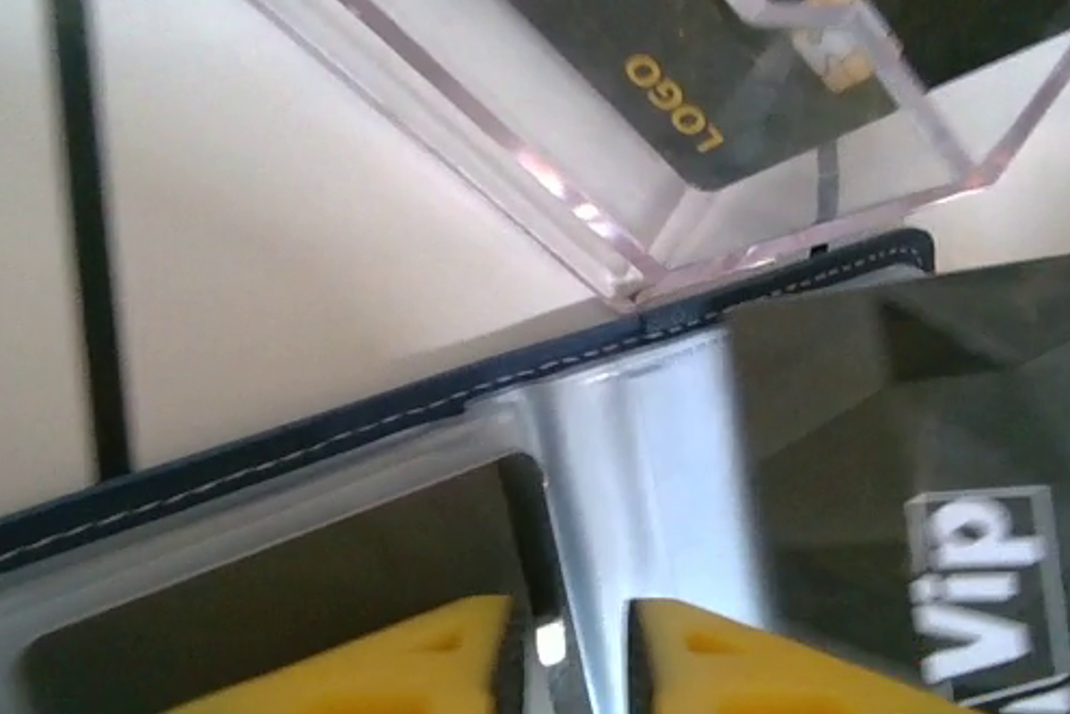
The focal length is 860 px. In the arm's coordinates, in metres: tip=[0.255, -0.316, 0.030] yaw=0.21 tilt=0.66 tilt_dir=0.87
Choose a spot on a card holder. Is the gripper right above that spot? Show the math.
Card holder: at (559, 477)
Spot straight below the gripper: (542, 613)
Gap right in the image ≈ 0.005 m
Gap up in the image ≈ 0.014 m
Image right, in the arm's axes = (cos(yaw), sin(yaw)) = (cos(0.21), sin(0.21)) = (0.978, 0.208)
Image up, in the arm's axes = (-sin(yaw), cos(yaw)) = (-0.208, 0.978)
Move = gap right × image right + gap up × image up = 0.005 × (0.978, 0.208) + 0.014 × (-0.208, 0.978) = (0.002, 0.015) m
Goal = tip + move = (0.255, -0.316) + (0.002, 0.015) = (0.257, -0.301) m
Length of the move = √(0.002² + 0.015²) = 0.015 m
Lined up (within 0.02 m)? 0.015 < 0.02, so yes
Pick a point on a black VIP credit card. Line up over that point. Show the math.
Black VIP credit card: at (991, 471)
Spot straight below the gripper: (542, 613)
Gap right in the image ≈ 0.057 m
Gap up in the image ≈ 0.013 m
Image right, in the arm's axes = (cos(yaw), sin(yaw)) = (cos(0.21), sin(0.21)) = (0.978, 0.208)
Image up, in the arm's axes = (-sin(yaw), cos(yaw)) = (-0.208, 0.978)
Move = gap right × image right + gap up × image up = 0.057 × (0.978, 0.208) + 0.013 × (-0.208, 0.978) = (0.053, 0.025) m
Goal = tip + move = (0.255, -0.316) + (0.053, 0.025) = (0.308, -0.291) m
Length of the move = √(0.053² + 0.025²) = 0.059 m
Lined up already (within 0.02 m)? 0.059 ≥ 0.02, so no
